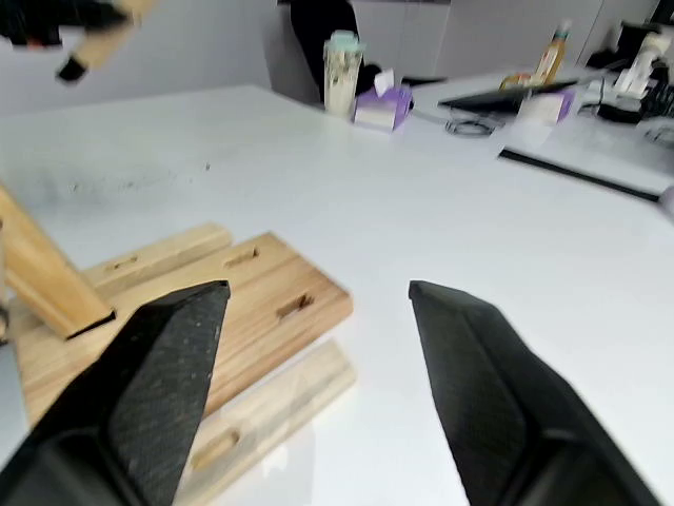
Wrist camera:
Of pixel (326, 432) and pixel (455, 147), which one is farther from the camera?
Answer:
pixel (455, 147)
Can you tell if pixel (462, 127) is more than 1000 mm away from the camera? True or false?
Answer:
False.
Estimate depth: pixel (23, 375). I need it in millimeters. Roughly is fine. Number only.
Answer:
205
Report the point-to-point distance between pixel (326, 432) and pixel (63, 347). I need it in millimeters. Roughly is fine. Number only.
Answer:
192
Estimate how far pixel (23, 375) lies from pixel (295, 285) in the physical scene. I need it in millimeters. Roughly is fine. Number only.
Answer:
192
Looking at this photo, what's the depth of pixel (295, 285) (millimeters)? Roughly is fine. Number only.
Answer:
280
